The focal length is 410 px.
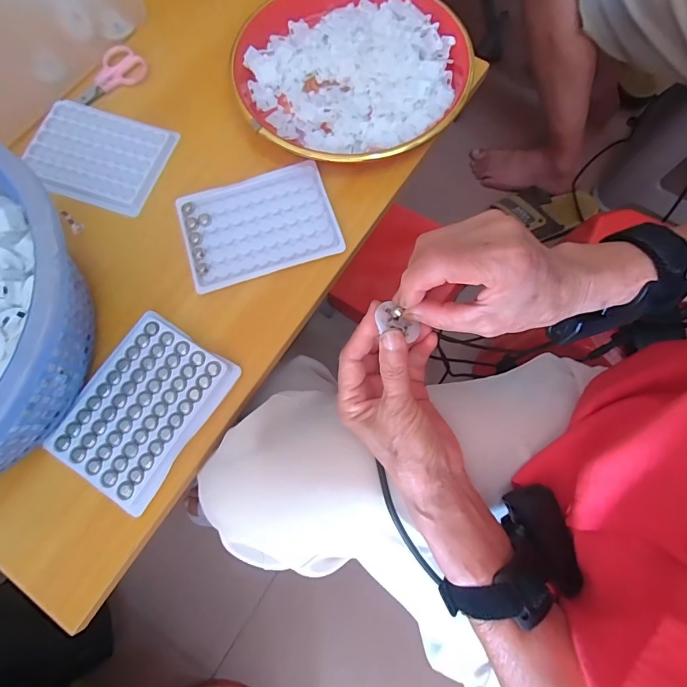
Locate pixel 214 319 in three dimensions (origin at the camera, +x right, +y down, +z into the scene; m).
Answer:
(-0.106, -0.020, 0.337)

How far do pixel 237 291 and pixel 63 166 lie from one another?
0.21 m

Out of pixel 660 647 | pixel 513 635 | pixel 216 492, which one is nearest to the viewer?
pixel 660 647

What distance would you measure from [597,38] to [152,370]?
0.79 metres

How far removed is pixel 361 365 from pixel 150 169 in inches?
10.64

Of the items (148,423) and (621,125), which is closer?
(148,423)

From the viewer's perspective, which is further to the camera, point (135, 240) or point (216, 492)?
point (135, 240)

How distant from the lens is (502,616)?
9.58 inches

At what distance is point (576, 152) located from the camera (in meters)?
0.81

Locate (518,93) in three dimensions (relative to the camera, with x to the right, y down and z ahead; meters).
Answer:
(0.418, -0.597, 0.977)

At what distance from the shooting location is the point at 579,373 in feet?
1.24

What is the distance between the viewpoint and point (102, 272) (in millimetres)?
356

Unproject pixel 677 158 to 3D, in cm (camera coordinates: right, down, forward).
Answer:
(64.5, -35.8, 79.1)

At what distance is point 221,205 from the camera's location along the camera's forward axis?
36.4 cm

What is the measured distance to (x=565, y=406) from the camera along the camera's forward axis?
1.128 feet

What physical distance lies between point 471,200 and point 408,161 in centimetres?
78.1

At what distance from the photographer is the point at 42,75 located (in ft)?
1.33

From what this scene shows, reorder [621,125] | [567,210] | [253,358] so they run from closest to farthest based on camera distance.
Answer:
1. [253,358]
2. [567,210]
3. [621,125]

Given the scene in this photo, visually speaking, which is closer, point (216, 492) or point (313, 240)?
point (216, 492)

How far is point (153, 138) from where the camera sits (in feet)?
1.25

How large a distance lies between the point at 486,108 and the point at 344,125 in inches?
31.29

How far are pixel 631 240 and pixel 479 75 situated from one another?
9.90 inches

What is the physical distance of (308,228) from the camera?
358mm
